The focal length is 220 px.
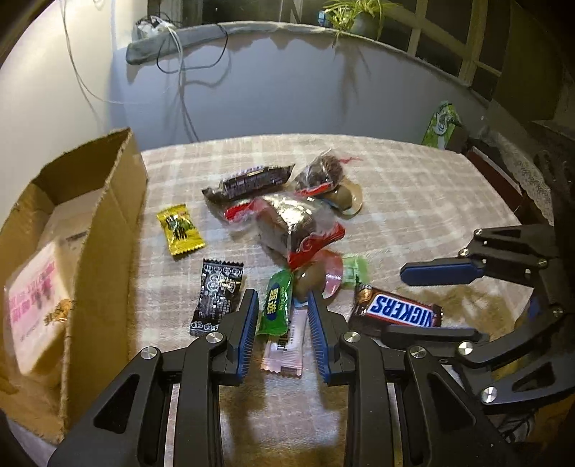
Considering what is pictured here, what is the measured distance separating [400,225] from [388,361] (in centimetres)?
16.0

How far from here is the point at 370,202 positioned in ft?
0.691

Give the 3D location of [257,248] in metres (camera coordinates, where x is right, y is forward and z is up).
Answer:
(-0.020, 0.165, -0.008)

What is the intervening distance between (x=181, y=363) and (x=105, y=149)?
23.5 centimetres

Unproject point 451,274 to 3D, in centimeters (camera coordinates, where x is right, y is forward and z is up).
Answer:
(10.9, 11.2, -2.4)

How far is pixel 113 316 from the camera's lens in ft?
0.314

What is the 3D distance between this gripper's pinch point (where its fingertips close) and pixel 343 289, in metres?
0.046

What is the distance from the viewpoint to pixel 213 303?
126mm

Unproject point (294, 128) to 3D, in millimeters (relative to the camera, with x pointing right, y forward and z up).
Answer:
(34, 665, 364)

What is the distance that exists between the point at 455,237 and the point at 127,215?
0.317 metres

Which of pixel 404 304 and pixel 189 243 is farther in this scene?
pixel 189 243

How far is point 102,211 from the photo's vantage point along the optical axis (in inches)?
4.00

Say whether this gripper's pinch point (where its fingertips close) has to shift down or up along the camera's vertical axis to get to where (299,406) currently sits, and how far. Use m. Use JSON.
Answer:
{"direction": "down", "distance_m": 0.059}

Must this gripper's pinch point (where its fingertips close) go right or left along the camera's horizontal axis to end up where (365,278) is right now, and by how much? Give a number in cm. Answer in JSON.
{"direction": "right", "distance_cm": 6.1}

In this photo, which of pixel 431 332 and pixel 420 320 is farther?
pixel 420 320

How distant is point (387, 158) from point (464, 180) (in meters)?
0.166

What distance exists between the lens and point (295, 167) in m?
0.235

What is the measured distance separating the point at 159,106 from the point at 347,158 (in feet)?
1.942

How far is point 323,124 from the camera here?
2.198 feet

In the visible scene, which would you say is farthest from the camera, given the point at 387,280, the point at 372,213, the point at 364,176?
the point at 364,176

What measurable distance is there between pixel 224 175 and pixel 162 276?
122 millimetres

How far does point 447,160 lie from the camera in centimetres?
31.4

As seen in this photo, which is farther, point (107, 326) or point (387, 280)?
point (387, 280)

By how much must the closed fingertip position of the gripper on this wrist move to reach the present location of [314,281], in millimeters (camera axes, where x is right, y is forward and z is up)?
(19, 4, 8)

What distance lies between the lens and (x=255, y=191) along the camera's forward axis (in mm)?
184

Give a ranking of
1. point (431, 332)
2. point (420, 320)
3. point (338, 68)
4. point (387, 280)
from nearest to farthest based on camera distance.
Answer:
point (431, 332) < point (420, 320) < point (387, 280) < point (338, 68)

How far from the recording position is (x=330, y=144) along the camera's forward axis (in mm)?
277
